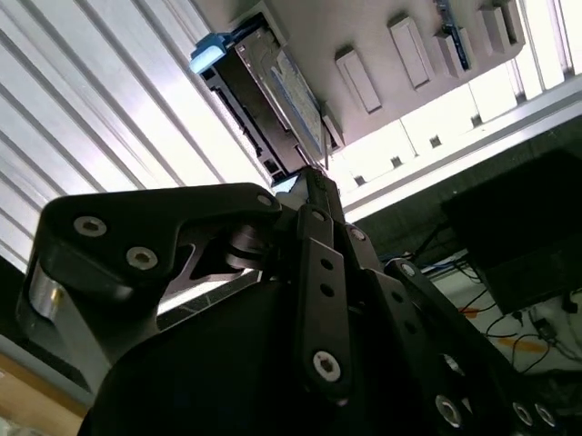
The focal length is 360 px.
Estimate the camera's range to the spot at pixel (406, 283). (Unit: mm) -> about 112 millimetres
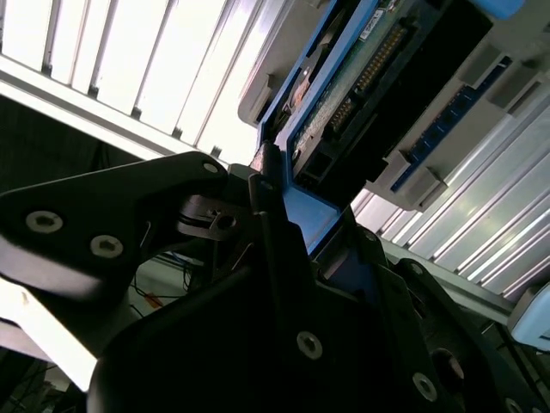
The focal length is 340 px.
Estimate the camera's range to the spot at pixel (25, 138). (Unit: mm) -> about 1173 millimetres
